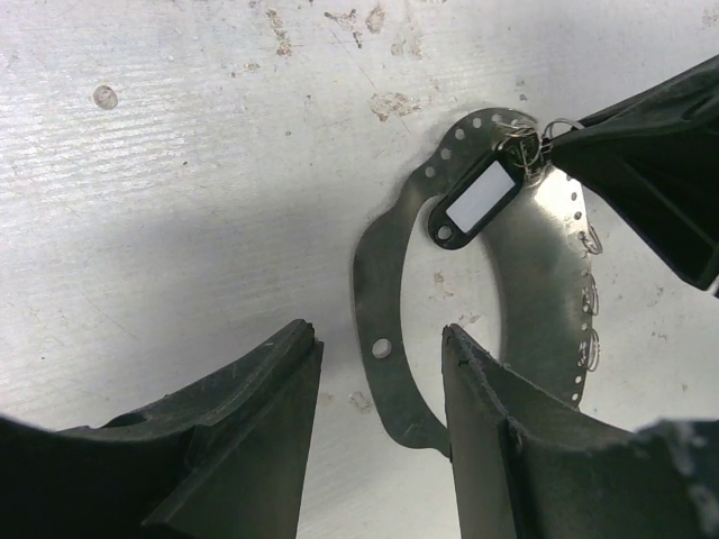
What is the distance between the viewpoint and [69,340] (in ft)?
0.538

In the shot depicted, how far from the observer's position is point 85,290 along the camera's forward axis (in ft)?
0.538

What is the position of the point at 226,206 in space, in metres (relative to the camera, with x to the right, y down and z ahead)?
(-0.047, -0.022, 0.176)

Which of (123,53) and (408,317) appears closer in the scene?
(123,53)

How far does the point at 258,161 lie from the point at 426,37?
0.086 meters

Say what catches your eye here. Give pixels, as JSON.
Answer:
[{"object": "keyring", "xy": [374, 294]}]

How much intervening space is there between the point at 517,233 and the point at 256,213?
4.69 inches

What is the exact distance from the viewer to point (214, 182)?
0.174m

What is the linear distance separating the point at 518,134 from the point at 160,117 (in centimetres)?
14.3

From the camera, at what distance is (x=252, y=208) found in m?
0.180

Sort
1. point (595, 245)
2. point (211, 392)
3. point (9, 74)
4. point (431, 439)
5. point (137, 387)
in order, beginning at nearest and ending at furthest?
point (211, 392), point (9, 74), point (137, 387), point (431, 439), point (595, 245)

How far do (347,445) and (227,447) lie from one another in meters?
0.143

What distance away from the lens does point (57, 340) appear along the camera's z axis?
163 millimetres

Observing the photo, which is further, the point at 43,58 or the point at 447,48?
the point at 447,48

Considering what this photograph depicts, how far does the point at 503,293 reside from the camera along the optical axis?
0.743 feet

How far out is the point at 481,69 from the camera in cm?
20.7

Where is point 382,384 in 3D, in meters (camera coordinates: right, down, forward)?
(0.010, 0.050, 0.209)

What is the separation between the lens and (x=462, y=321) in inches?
8.66
